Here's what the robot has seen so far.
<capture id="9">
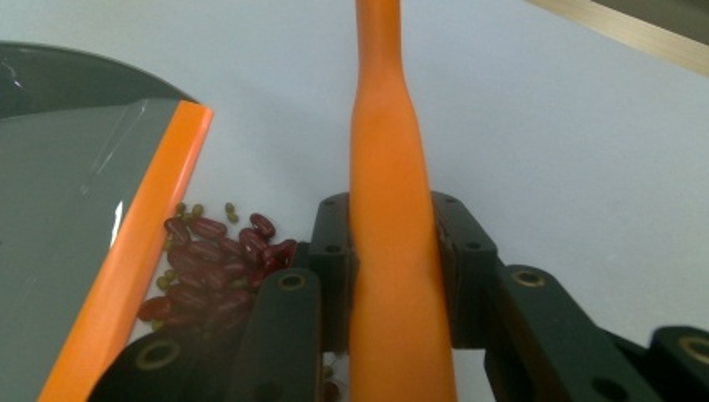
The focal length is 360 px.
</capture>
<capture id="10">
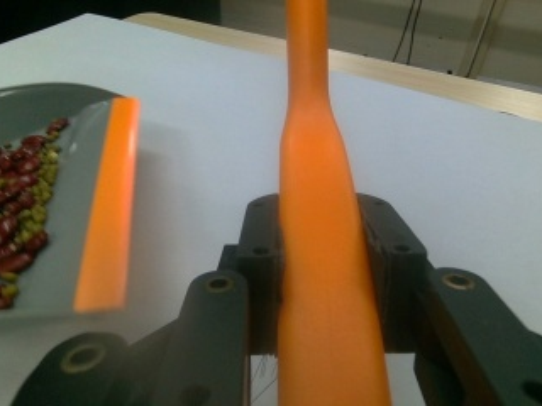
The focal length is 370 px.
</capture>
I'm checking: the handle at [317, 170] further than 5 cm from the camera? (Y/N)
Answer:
Y
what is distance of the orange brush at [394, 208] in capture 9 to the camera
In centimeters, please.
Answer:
9.4
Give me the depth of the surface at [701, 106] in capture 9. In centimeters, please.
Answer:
24.0
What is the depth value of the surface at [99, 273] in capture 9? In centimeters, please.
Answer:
14.2
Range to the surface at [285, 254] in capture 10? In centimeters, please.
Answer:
9.0
